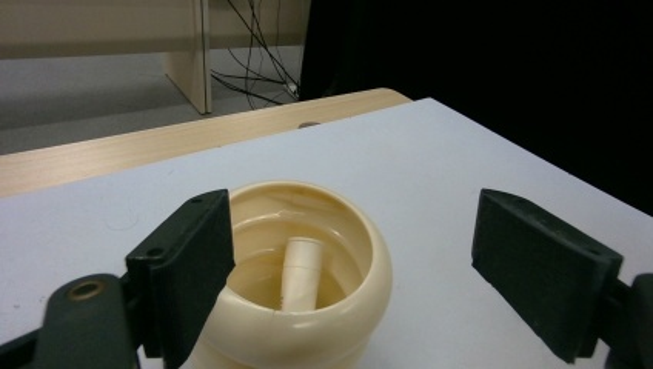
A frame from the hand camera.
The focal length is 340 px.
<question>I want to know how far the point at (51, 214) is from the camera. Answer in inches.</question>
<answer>Around 10.4 inches.</answer>
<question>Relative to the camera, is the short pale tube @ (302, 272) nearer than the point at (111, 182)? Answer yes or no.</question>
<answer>yes</answer>
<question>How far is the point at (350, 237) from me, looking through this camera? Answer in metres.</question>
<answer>That's 0.188 metres.</answer>
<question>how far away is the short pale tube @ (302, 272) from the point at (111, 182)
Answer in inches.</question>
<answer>approx 8.6 inches</answer>
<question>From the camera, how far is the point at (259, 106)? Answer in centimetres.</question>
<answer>Approximately 190.4 centimetres.</answer>
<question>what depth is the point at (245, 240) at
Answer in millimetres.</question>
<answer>It's roughly 202 millimetres from the lens.</answer>
